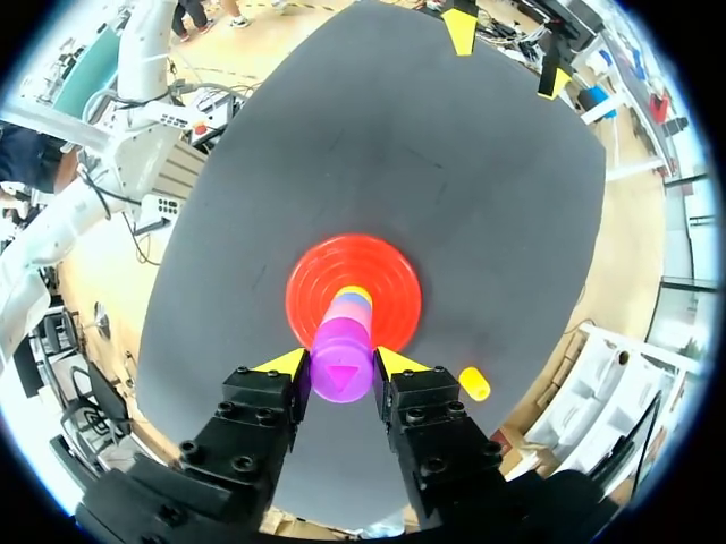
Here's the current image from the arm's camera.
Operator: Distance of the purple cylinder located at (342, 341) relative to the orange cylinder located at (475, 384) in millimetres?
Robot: about 268mm
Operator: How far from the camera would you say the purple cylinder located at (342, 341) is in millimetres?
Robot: about 108mm
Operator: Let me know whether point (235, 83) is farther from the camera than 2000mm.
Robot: no
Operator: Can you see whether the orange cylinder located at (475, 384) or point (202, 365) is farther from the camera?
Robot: point (202, 365)
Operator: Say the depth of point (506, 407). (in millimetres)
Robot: about 295mm
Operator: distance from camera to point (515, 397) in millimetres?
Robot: about 293mm
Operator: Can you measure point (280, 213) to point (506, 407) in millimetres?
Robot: about 484mm
